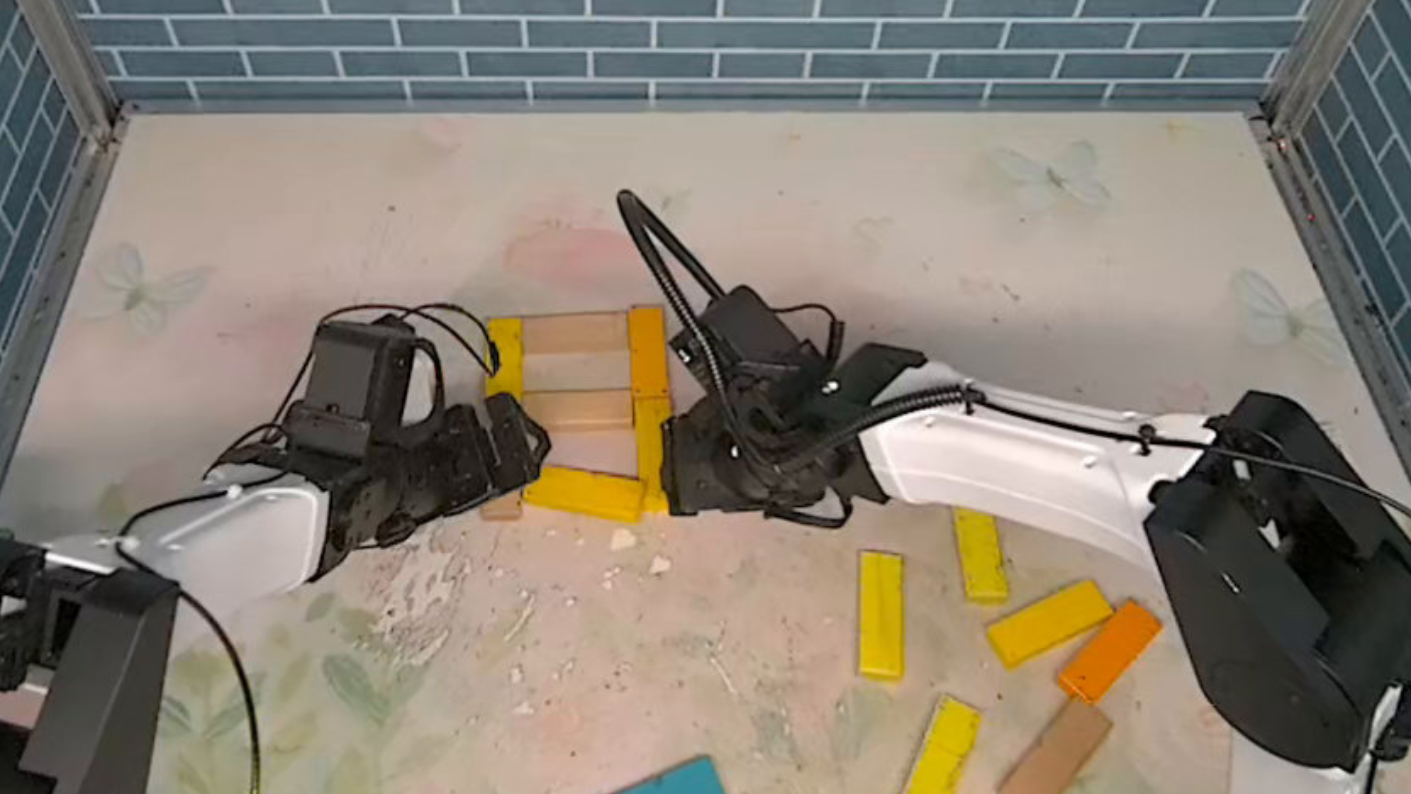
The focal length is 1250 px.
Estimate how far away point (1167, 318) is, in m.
1.080
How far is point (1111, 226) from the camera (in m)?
1.158
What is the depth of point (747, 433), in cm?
79.0
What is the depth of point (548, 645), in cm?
90.0
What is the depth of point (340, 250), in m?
1.127
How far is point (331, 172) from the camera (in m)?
1.196
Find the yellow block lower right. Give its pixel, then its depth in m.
(928, 789), 0.827 m
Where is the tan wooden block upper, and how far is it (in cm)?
(553, 346), 106.0 cm
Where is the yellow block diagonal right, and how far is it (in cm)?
(1060, 616), 90.5 cm
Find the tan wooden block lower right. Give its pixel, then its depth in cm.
(1055, 760), 84.3 cm
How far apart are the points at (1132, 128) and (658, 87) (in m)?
0.473
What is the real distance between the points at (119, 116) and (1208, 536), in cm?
109.3
